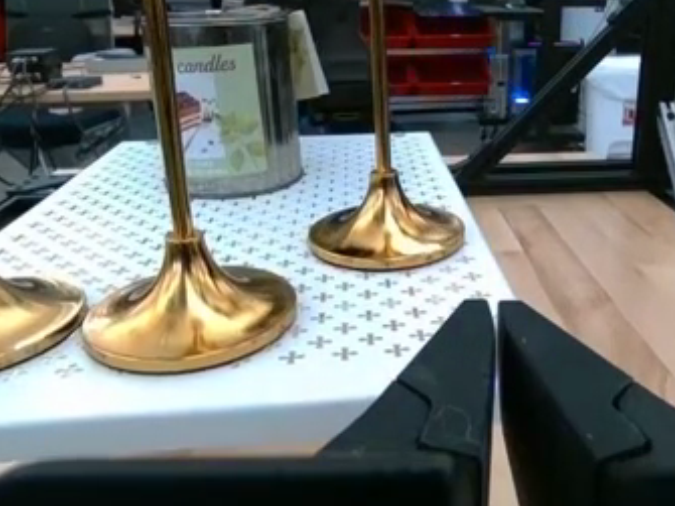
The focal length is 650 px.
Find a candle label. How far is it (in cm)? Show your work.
Position in the image: (218, 93)
Edges: (213, 47), (227, 175)
Span in pixels = sqrt((227 - 213)**2 + (175 - 47)**2) = 129 px
True span ~ 6.2 cm
Distance from the camera = focal length * true span / span in pixels = 650 * 6.2 / 129 = 31.2 cm
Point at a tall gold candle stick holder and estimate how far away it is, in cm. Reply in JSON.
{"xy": [200, 315], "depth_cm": 19.6}
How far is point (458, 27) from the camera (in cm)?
363.5
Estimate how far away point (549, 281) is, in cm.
56.4
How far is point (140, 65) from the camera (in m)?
2.314
